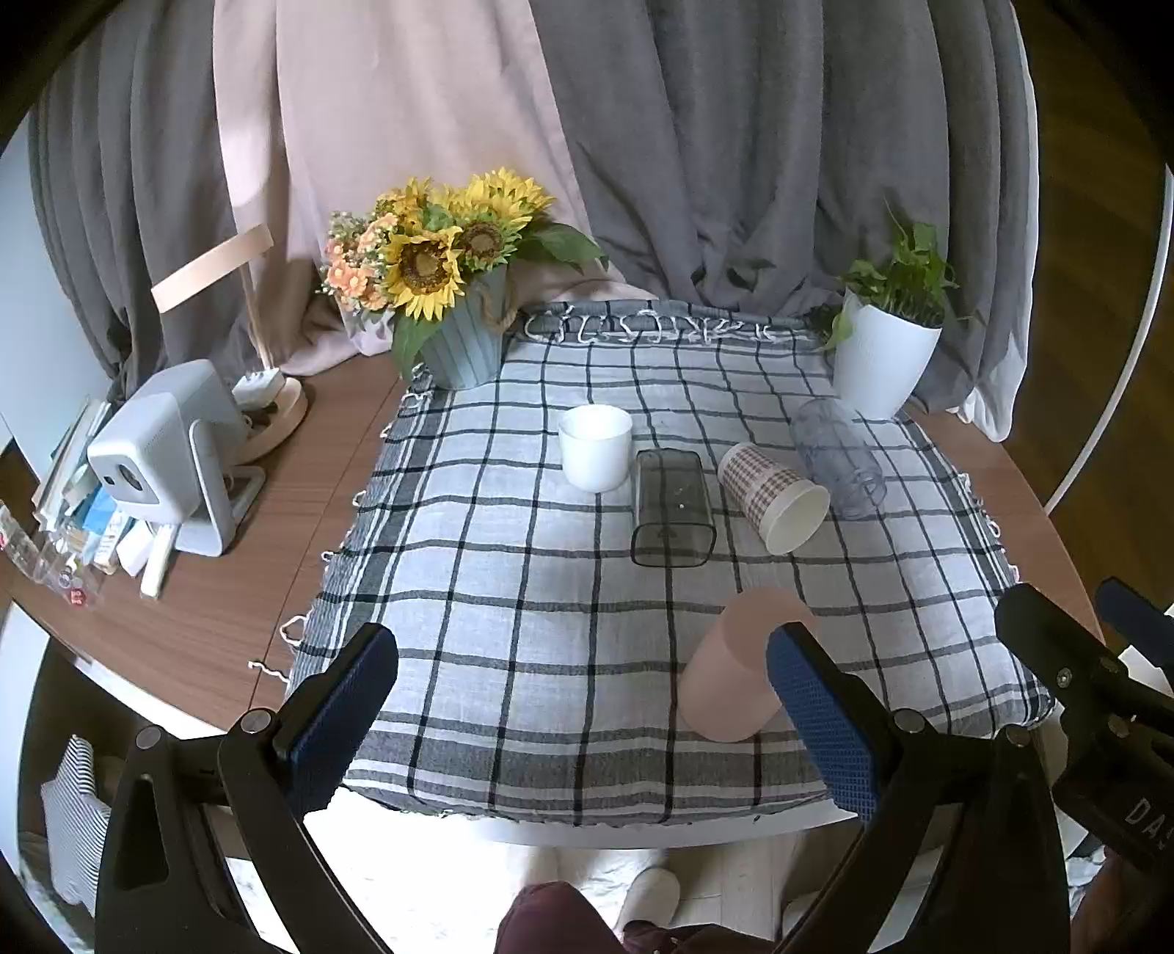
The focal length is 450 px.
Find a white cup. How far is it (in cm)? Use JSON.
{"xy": [593, 432], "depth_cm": 41.2}
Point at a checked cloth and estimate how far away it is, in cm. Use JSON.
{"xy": [532, 704], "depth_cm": 29.3}
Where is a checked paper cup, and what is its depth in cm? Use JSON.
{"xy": [776, 498], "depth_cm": 34.0}
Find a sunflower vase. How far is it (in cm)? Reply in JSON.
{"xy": [462, 356], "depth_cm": 52.2}
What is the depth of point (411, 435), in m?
0.50
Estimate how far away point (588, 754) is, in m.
0.27
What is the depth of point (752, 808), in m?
0.24
